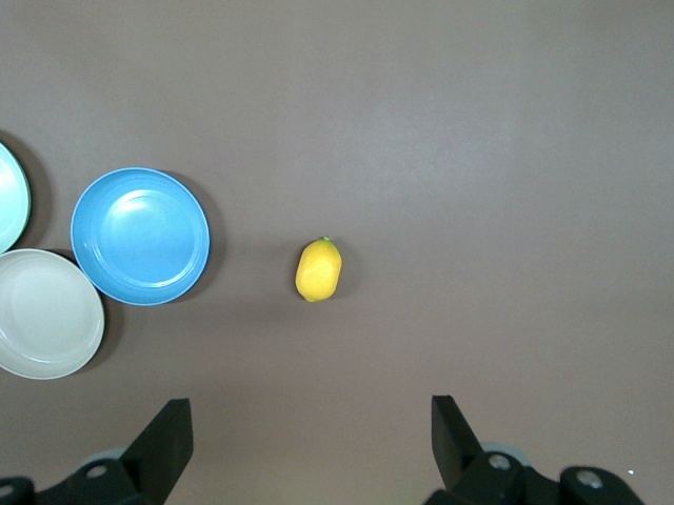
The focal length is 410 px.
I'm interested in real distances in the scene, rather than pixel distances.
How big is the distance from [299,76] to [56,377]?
57.2cm

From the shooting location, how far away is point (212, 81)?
0.57 metres

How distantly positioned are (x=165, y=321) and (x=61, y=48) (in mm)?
414

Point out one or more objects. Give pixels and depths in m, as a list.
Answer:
- lemon (318,269): 0.543 m

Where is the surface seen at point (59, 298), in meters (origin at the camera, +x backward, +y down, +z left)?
(-0.606, 0.066, 0.421)

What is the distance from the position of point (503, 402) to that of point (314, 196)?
434 millimetres

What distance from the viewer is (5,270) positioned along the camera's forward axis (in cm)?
59.3

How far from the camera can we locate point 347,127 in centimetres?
57.7

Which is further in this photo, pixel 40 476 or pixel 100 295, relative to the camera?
pixel 40 476

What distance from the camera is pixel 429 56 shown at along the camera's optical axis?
561 mm

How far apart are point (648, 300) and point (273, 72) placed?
25.43 inches

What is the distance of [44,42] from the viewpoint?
0.56 metres

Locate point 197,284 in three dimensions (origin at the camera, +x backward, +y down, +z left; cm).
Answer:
(-61.2, 4.6, 21.4)

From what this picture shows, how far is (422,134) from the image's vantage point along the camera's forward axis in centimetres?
57.7

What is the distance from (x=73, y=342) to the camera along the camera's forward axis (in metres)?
0.61

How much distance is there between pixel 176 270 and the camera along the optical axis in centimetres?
59.7

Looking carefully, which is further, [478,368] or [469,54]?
[478,368]
